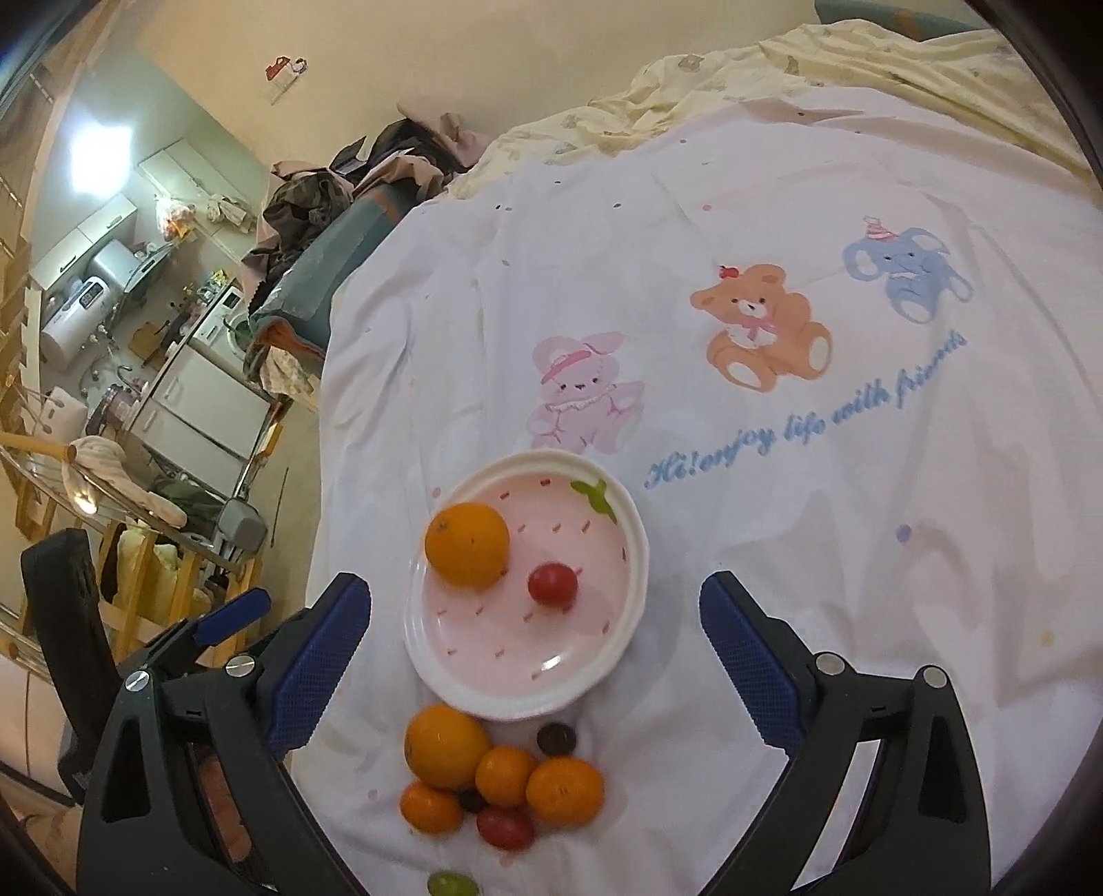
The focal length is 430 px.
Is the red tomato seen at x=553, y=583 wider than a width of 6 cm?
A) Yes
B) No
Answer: B)
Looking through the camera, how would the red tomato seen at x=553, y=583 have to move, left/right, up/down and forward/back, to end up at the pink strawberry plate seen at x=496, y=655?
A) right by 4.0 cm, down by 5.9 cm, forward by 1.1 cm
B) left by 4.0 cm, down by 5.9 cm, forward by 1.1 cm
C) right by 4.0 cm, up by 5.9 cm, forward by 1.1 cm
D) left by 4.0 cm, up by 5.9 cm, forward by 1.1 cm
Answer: B)
